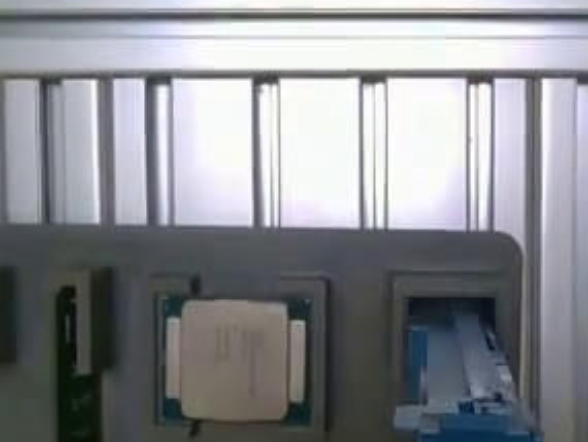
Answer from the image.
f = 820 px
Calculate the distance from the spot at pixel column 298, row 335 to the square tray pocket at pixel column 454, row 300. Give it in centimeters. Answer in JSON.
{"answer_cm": 5.6}
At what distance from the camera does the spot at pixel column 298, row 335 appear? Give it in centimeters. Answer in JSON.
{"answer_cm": 28.3}
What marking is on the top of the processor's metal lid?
Faint lines of small printed text
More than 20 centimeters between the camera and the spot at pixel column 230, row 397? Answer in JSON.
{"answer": true}
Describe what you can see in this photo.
A dark grey tray with rounded corners holds a computer processor with a silver metal lid, a narrow green circuit board and a blue and silver part, each in its own slot. Behind the tray is a bright, pale metallic surface with raised bars and grooves.
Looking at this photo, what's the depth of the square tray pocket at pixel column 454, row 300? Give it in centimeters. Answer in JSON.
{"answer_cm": 26.6}
